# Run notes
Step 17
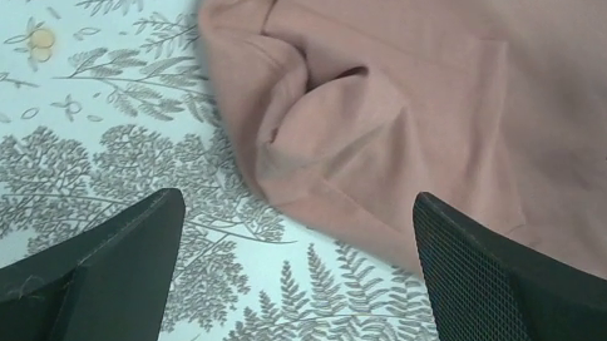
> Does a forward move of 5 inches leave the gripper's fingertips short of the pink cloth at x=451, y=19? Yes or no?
Yes
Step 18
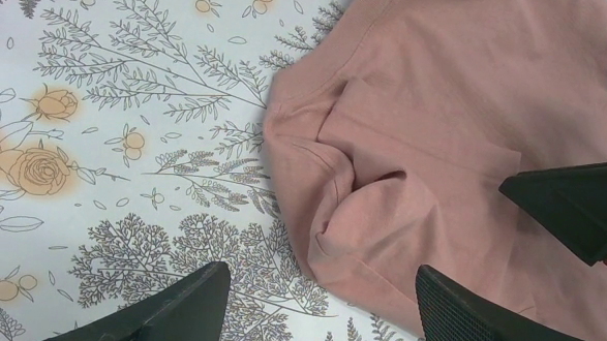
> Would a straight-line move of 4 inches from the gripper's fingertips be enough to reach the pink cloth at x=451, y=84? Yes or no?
No
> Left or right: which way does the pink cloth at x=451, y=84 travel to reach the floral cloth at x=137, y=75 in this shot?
Left
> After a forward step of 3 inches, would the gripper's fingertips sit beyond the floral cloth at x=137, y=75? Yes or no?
No
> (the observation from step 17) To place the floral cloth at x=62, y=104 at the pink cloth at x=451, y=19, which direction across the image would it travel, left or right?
Right
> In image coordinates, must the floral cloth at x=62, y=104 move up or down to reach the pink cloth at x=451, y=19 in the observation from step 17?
Up
